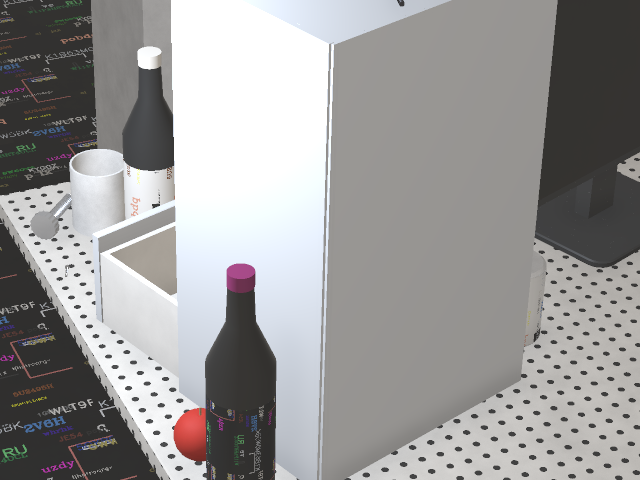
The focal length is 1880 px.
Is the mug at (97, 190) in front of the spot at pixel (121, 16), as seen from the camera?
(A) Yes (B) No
A
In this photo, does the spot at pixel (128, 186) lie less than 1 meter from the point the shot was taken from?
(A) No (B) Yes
A
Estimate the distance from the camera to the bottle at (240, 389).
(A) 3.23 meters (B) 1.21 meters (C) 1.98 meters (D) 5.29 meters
C
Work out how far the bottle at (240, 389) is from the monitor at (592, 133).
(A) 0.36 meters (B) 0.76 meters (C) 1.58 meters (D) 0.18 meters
B
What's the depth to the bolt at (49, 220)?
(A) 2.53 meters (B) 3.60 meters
A
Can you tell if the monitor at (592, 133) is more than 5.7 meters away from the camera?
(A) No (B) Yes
A
